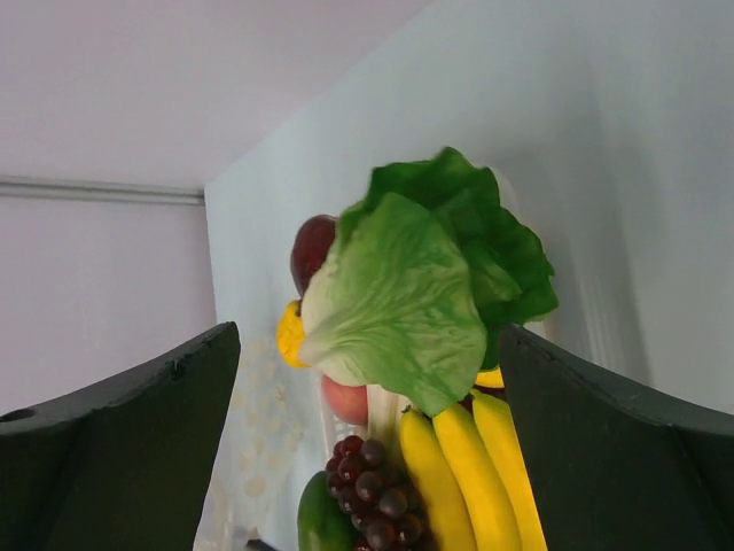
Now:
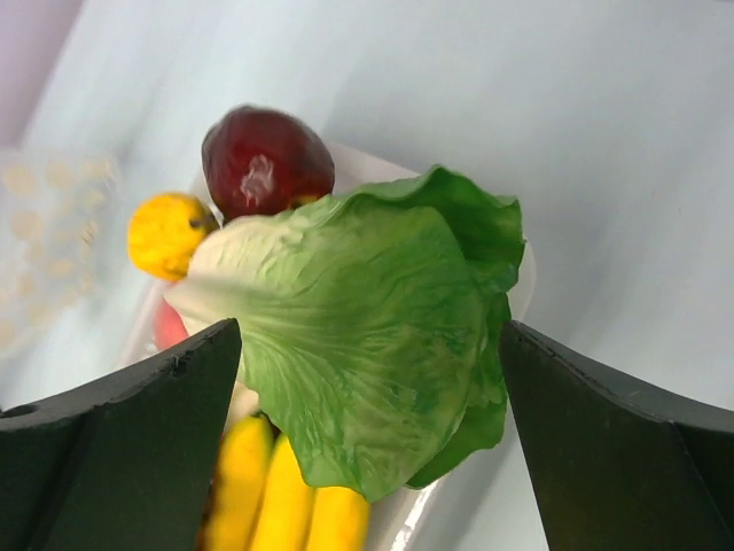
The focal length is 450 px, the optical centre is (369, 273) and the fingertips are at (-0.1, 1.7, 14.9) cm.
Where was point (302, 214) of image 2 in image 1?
[330, 253]
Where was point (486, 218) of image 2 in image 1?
[440, 172]
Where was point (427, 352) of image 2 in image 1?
[431, 278]
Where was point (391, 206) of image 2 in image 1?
[368, 209]
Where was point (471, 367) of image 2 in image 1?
[466, 268]
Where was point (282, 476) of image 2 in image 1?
[451, 446]
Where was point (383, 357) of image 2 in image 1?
[409, 299]
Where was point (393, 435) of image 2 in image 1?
[450, 345]
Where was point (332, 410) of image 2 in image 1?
[404, 354]
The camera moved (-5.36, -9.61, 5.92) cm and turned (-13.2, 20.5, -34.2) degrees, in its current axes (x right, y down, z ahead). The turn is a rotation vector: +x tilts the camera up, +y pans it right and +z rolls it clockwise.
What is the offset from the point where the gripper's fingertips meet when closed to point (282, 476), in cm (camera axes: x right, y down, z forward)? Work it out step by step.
Match in image 1: (451, 446)
Lens distortion: small
Without the rotation = (451, 446) rotated by (13.2, -20.5, 34.2) degrees = (218, 312)
Shift in y = 312 - 476 = -164 px
Pixels from centre = 312 - 273 = 39 px
Depth = (focal length * move down - pixels from centre * move ahead) / shift = (450 * (-9.61) - 39 * 5.92) / (-164) = (-4324.5 - 230.88) / (-164) = -4555.38 / (-164) = 27.8 cm
Right of the camera ~ -5.4 cm
Down from the camera ~ 12.7 cm
From the fingertips = (right, down, depth) - fingertips = (-5.4, 12.7, 27.8) - (-0.1, 1.7, 14.9) = (-5.3, 11.0, 12.9) cm
Between the fingers? no
